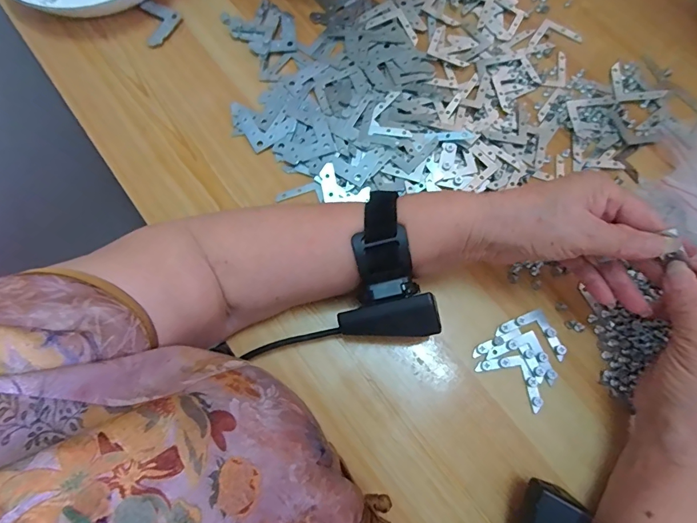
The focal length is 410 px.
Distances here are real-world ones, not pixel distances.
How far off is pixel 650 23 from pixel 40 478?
590 millimetres

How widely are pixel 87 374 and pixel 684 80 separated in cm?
53.1

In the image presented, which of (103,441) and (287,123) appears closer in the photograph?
(103,441)

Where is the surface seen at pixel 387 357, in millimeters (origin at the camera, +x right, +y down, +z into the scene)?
(30, 75, 319)

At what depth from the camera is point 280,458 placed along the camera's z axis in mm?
183

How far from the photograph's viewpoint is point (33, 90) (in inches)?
22.00

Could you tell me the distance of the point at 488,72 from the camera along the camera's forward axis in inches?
15.58

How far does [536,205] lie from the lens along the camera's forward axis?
24.8 centimetres

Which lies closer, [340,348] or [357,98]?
[340,348]

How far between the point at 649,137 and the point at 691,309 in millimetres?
198

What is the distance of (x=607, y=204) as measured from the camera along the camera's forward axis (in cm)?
25.5

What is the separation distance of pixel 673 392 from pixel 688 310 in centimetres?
5.0

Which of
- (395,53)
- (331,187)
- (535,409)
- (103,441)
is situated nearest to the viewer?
(103,441)

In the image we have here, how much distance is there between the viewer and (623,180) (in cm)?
36.1

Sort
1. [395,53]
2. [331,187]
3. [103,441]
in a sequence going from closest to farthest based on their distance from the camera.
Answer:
[103,441], [331,187], [395,53]

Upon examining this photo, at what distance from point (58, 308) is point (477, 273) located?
279mm

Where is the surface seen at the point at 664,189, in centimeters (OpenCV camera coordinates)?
(27.0, -6.2, 35.0)

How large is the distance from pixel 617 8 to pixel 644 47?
56 mm

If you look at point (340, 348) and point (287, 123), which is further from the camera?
point (287, 123)

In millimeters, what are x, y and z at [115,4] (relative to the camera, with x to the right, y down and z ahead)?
(-235, -259, 414)

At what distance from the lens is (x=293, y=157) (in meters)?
0.369

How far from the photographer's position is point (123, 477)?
0.451ft

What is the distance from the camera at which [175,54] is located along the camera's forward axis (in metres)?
0.422
